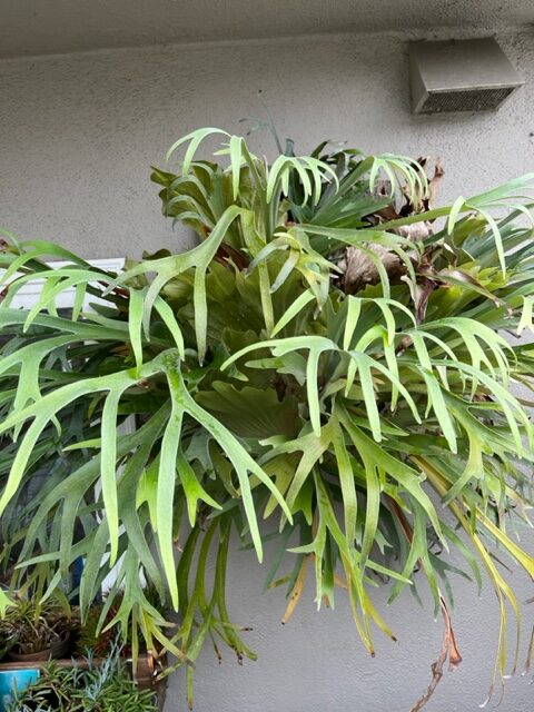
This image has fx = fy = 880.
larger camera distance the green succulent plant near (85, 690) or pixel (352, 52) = Pixel (352, 52)
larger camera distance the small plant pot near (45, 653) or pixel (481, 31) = Pixel (481, 31)
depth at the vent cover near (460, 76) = 2.10 meters
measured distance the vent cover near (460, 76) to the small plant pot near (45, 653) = 1.62 meters
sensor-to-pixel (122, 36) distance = 2.18 meters
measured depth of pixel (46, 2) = 2.04 meters
